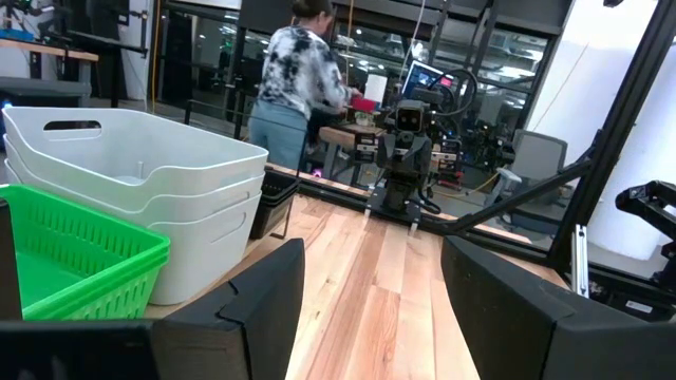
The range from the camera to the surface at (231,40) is 355.7cm.
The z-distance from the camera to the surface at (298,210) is 70.4cm.
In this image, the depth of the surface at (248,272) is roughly 7.9cm.
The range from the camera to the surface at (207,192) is 30.3cm.
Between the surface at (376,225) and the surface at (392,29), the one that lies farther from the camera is the surface at (392,29).
